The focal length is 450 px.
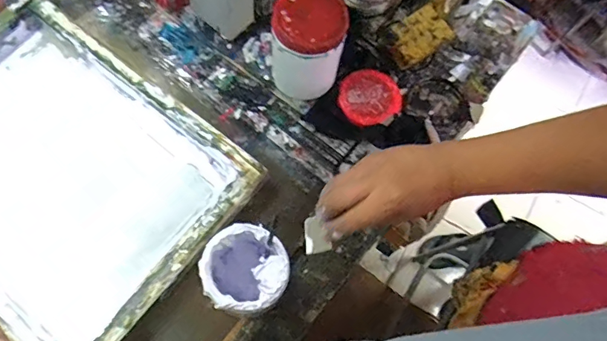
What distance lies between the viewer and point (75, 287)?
0.64 m

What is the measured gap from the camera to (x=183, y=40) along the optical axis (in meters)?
0.77

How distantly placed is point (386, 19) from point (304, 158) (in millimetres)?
291

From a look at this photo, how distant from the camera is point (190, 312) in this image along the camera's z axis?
607mm

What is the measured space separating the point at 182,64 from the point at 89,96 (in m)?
0.16

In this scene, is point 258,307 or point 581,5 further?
point 581,5

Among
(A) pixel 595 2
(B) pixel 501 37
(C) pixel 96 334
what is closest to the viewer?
(C) pixel 96 334

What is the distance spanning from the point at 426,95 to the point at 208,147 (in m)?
0.37

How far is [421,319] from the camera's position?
1463 millimetres

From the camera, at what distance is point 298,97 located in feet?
2.44

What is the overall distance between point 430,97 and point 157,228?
48.8cm

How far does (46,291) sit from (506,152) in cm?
62.0

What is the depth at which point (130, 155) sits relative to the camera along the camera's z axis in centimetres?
70.8

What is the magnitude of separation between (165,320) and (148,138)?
282 millimetres

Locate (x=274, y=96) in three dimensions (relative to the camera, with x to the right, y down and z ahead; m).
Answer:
(-0.049, -0.122, 0.747)

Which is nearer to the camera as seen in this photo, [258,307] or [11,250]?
[258,307]

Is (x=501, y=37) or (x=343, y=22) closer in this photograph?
(x=343, y=22)

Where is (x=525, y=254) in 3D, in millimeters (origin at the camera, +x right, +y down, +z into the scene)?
(412, 157, 877)

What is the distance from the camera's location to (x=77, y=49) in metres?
0.72

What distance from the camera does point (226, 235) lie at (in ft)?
1.74

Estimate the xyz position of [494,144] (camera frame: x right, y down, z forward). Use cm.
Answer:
(18.3, -2.5, 45.1)

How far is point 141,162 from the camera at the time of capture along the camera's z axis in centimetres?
70.6

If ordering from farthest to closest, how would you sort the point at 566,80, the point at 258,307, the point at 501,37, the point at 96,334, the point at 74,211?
the point at 566,80, the point at 501,37, the point at 74,211, the point at 96,334, the point at 258,307
